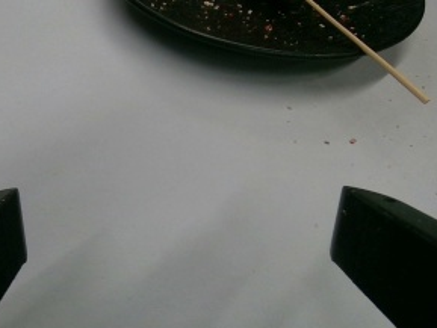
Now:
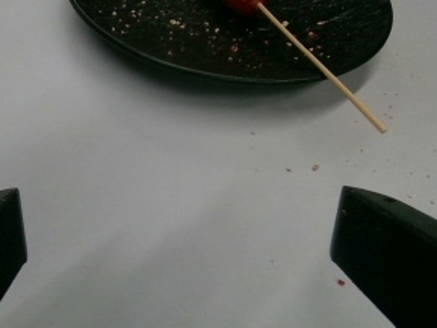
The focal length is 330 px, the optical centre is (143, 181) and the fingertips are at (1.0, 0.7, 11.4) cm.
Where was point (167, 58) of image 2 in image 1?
[205, 31]
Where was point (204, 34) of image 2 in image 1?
[238, 14]
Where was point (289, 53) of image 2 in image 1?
[323, 34]
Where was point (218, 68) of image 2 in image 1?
[256, 42]
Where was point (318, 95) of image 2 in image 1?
[351, 76]
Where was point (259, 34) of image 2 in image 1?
[291, 16]
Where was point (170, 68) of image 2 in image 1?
[209, 40]
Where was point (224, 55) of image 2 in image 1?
[260, 33]
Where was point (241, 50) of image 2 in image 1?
[275, 30]
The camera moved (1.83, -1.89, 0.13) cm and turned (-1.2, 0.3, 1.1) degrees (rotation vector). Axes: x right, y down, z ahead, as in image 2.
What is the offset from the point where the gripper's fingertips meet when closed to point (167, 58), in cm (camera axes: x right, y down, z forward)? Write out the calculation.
Match in image 1: (205, 31)
Lens distortion: small
Without the rotation = (205, 31) rotated by (1.2, -0.3, -1.1) degrees = (201, 22)
Disparity in y = 22 - 58 = -36 px
Pixels from centre = 22 - 181 = -159 px
Depth = (focal length * move down - pixels from centre * move ahead) / disparity = (330 * (-1.89) - (-159) * 0.13) / (-36) = (-623.7 - (-20.67)) / (-36) = -603.03 / (-36) = 16.8 cm
Right of the camera = (x - centre x) * depth / focal length = (167 - 143) * 16.8 / 330 = 1.2 cm
Down from the camera = (y - centre y) * depth / focal length = (58 - 181) * 16.8 / 330 = -6.3 cm
Offset = (right, down, depth) - fingertips = (1.2, -6.3, 16.8) - (1.0, 0.7, 11.4) = (0.2, -7.0, 5.4) cm
Between the fingers? no
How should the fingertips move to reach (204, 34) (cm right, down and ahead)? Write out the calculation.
Match in image 1: (238, 14)
Lens distortion: small
Without the rotation = (238, 14) rotated by (1.2, -0.3, -1.1) degrees = (234, 4)
Disparity in x = 234 - 204 = 30 px
Pixels from centre = 234 - 143 = 91 px
Depth = (focal length * move right - pixels from centre * move ahead) / disparity = (330 * 1.83 - 91 * 0.13) / 30 = (603.9 - 11.83) / 30 = 592.07 / 30 = 19.7 cm
Right of the camera = (x - centre x) * depth / focal length = (204 - 143) * 19.7 / 330 = 3.6 cm
Down from the camera = (y - centre y) * depth / focal length = (34 - 181) * 19.7 / 330 = -8.8 cm
Offset = (right, down, depth) - fingertips = (3.6, -8.8, 19.7) - (1.0, 0.7, 11.4) = (2.6, -9.5, 8.3) cm
Between the fingers? no
